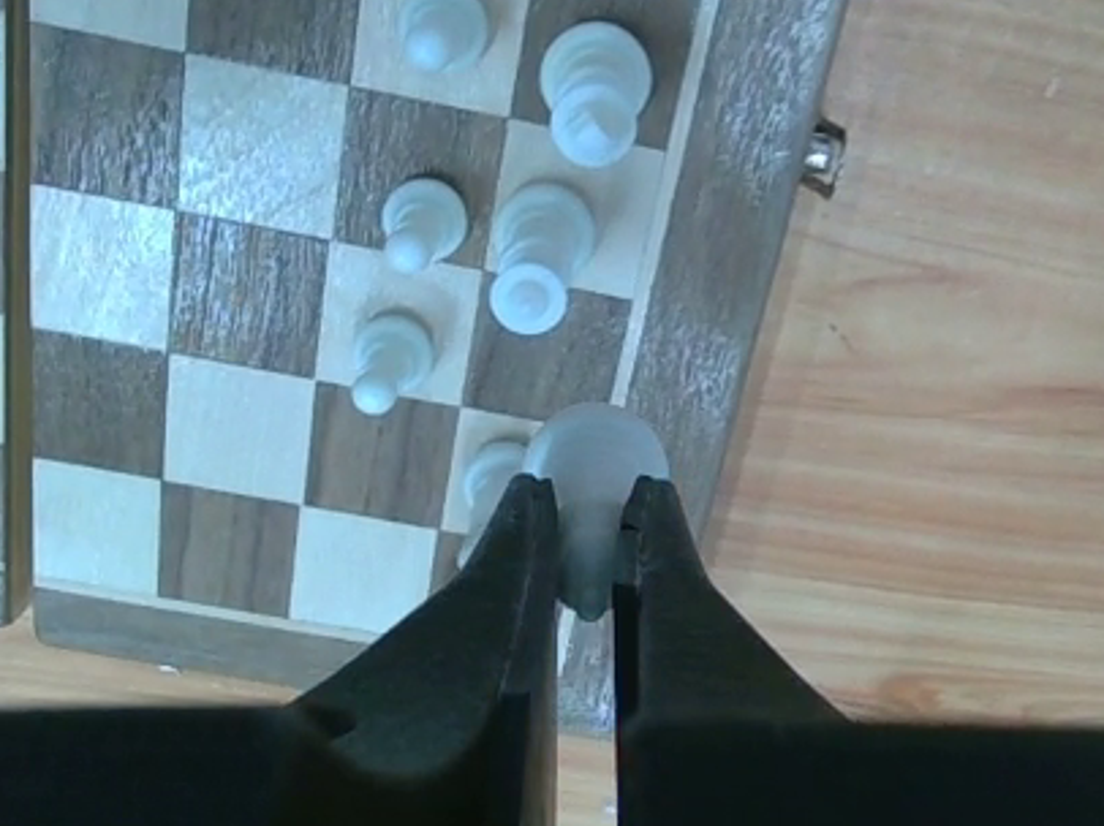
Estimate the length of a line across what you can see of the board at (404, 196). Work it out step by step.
Actual size: about 14.5 cm
Edges: (32, 195), (790, 199)
Size in the image = sqrt((790 - 32)^2 + (199 - 195)^2) = 758 px
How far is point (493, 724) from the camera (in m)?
0.072
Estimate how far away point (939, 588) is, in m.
0.288
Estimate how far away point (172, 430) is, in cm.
24.4
